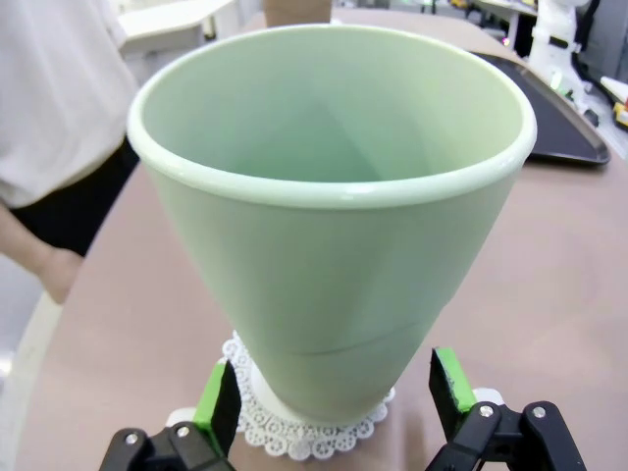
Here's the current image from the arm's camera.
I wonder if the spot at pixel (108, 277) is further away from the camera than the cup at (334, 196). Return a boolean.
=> true
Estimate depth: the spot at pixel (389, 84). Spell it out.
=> one hundred six millimetres
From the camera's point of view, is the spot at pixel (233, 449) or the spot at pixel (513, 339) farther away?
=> the spot at pixel (513, 339)
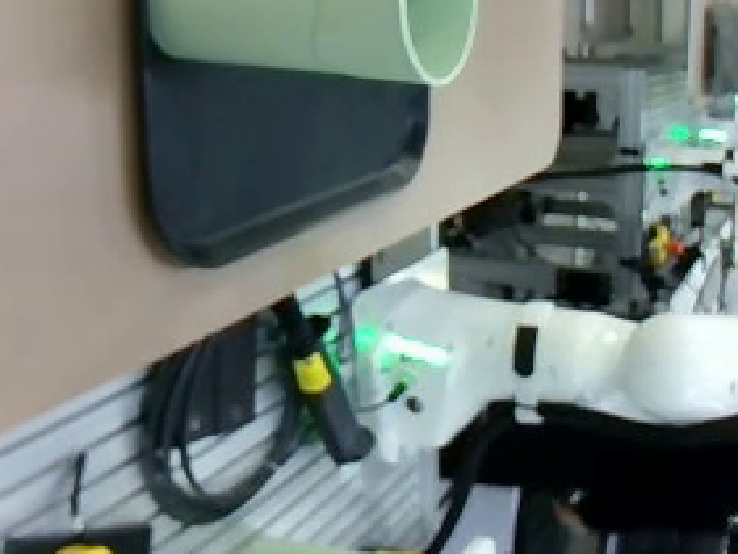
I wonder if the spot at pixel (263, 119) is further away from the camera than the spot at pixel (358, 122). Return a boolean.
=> false
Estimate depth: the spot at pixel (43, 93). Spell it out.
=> four hundred thirty-four millimetres
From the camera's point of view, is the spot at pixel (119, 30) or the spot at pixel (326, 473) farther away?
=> the spot at pixel (326, 473)
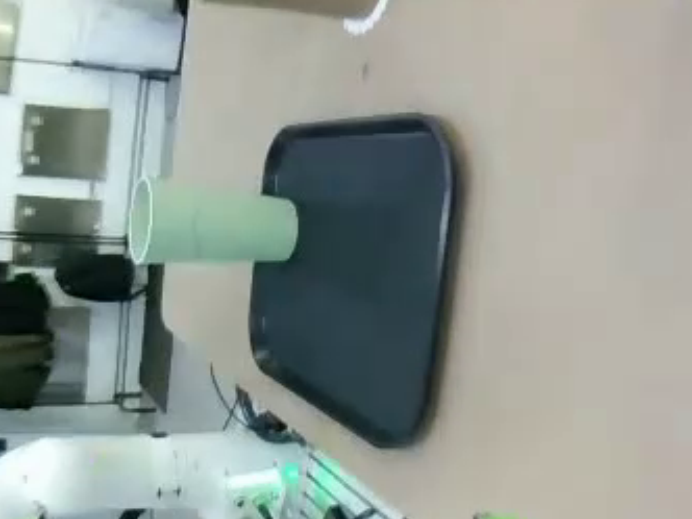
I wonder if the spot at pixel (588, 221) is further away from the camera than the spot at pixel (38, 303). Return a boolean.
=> false
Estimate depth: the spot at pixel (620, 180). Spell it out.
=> four hundred eleven millimetres
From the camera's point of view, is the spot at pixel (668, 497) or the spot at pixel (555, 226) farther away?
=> the spot at pixel (555, 226)
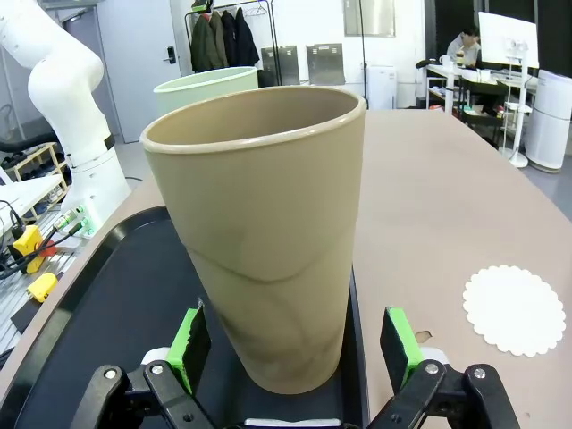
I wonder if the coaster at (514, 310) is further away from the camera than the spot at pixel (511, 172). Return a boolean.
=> false
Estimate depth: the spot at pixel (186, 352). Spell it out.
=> one hundred eight millimetres
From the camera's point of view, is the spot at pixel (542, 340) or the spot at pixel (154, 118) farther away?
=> the spot at pixel (154, 118)
